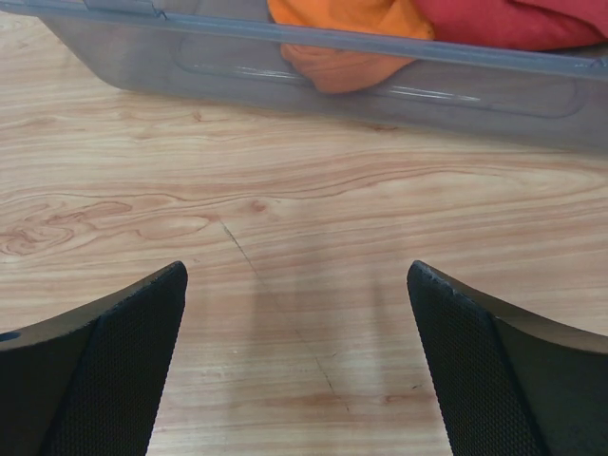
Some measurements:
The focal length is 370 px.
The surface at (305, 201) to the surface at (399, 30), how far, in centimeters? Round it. 13 cm
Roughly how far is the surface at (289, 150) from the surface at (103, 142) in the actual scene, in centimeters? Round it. 13 cm
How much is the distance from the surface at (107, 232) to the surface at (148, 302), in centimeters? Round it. 13 cm
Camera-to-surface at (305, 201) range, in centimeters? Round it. 23 cm
